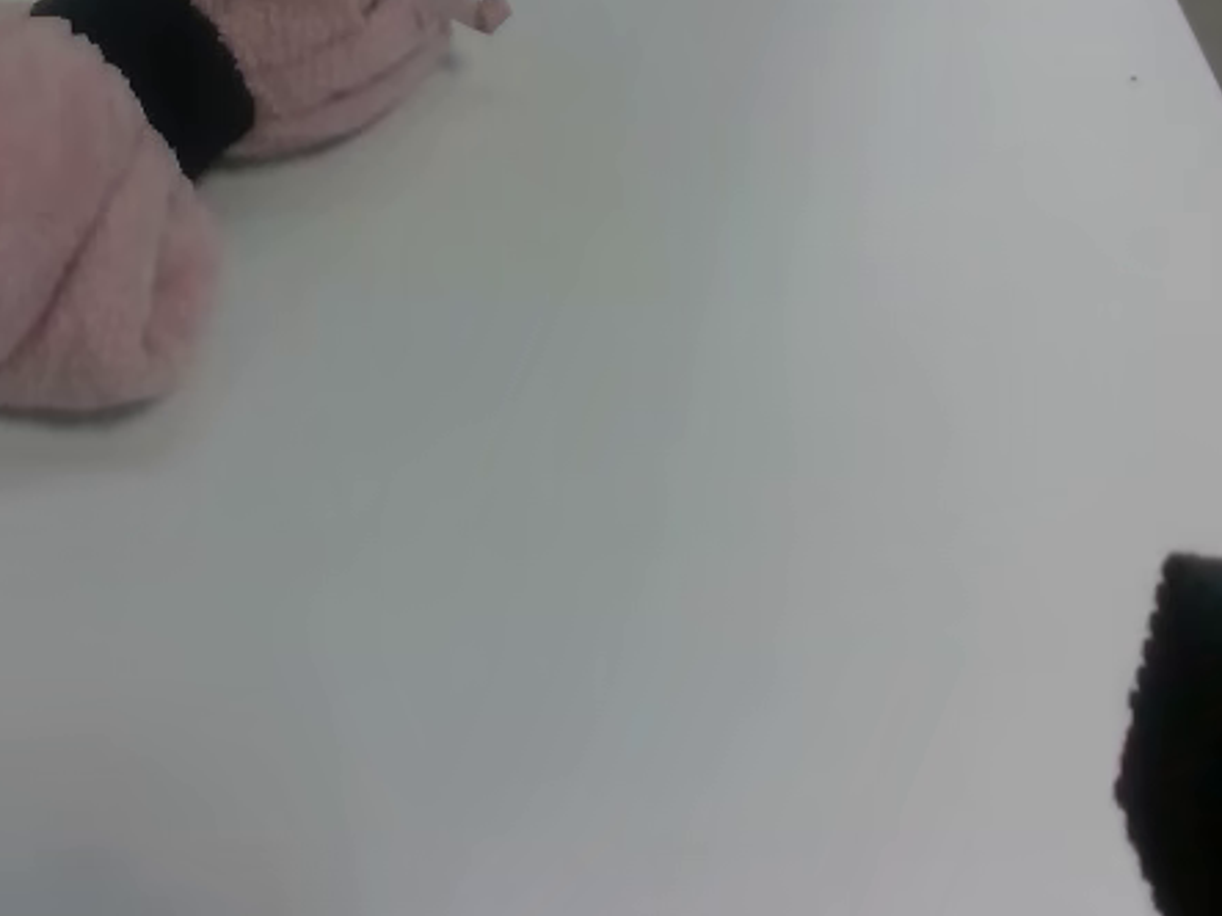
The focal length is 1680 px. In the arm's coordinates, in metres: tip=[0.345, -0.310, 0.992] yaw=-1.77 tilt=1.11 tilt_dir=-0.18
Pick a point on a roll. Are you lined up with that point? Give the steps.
Roll: pixel (103, 103)
Spot straight below the gripper: below the picture
Error right in the picture ≈ -0.080 m
Error up in the picture ≈ 0.231 m
Picture right, in the arm's axes = (cos(yaw), sin(yaw)) = (cos(-1.77), sin(-1.77)) = (-0.198, -0.980)
Picture up, in the arm's axes = (-sin(yaw), cos(yaw)) = (0.980, -0.198)
Move = error right × picture right + error up × picture up = -0.080 × (-0.198, -0.980) + 0.231 × (0.980, -0.198) = (0.242, 0.033) m
New position = tip + move = (0.345, -0.310) + (0.242, 0.033) = (0.587, -0.277) m
Length of the move = √(0.242² + 0.033²) = 0.244 m
Lined up (within 0.02 m)? 0.244 ≥ 0.02, so no
